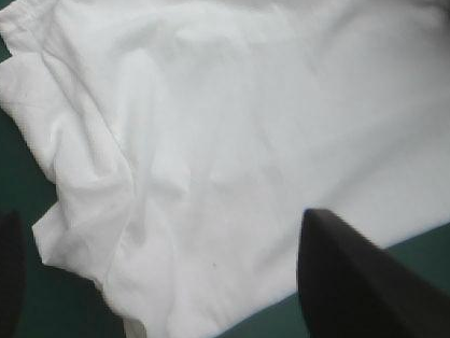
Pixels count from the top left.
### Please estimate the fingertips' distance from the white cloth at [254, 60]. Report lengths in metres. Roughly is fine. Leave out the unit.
0.29

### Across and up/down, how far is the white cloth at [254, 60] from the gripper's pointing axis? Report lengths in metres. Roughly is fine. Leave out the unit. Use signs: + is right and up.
(0.07, -0.04)

